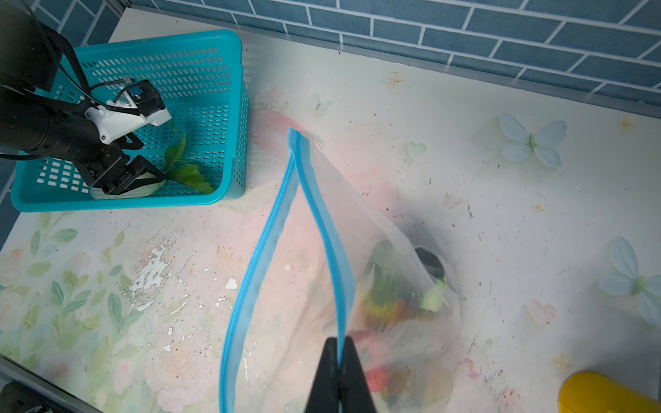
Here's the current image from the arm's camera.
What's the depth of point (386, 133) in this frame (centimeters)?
That's 42.2 cm.
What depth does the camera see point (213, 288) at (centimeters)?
The camera is 40.0 cm from point (213, 288).
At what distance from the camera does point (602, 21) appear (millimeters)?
Close to 320 mm.
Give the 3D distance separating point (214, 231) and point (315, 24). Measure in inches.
roughly 16.8 in
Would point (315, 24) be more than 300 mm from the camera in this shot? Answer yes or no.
yes
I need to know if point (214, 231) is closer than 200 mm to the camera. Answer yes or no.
no
